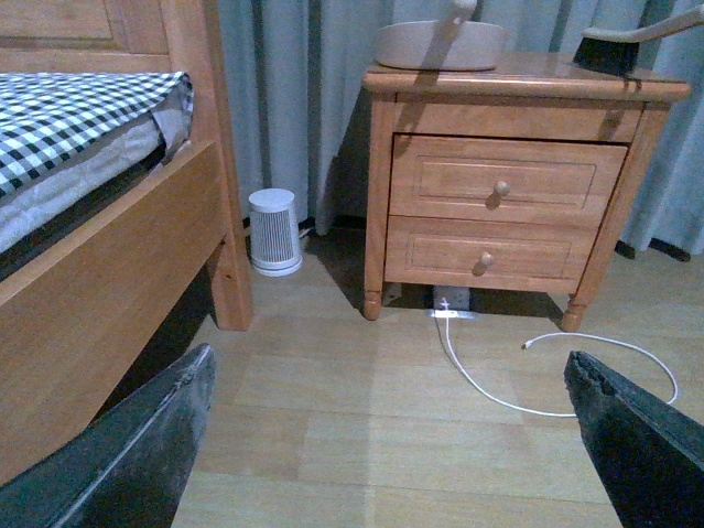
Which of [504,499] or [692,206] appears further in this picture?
[692,206]

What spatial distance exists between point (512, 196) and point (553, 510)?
477mm

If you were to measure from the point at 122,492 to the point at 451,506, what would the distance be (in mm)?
627

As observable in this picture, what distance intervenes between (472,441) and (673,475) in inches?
26.21

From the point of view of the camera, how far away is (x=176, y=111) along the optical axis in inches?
23.04

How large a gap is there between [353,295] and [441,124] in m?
0.445

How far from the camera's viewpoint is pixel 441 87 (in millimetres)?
651

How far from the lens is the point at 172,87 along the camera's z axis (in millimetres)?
567

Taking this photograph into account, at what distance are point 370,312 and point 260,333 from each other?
22.6 centimetres

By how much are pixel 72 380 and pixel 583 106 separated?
74.0cm

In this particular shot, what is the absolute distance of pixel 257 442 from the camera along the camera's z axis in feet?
2.202

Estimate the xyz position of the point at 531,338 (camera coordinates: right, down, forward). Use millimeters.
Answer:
(359, 150, 874)

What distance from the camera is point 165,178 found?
53.3 centimetres

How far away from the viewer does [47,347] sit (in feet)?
1.138

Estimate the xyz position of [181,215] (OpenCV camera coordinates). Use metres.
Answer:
(-0.224, -0.063, 0.576)

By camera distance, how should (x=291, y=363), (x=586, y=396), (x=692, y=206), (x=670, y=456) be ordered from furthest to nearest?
1. (x=692, y=206)
2. (x=291, y=363)
3. (x=586, y=396)
4. (x=670, y=456)

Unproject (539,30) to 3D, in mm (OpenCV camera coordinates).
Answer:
(391, -487, 918)

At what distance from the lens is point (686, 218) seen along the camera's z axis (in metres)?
1.082

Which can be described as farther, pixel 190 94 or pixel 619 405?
pixel 190 94

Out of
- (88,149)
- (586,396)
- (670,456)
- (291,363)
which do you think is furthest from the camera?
(291,363)

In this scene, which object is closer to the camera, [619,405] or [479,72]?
[619,405]

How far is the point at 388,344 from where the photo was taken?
86.2cm

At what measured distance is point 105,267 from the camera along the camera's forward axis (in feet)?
1.369
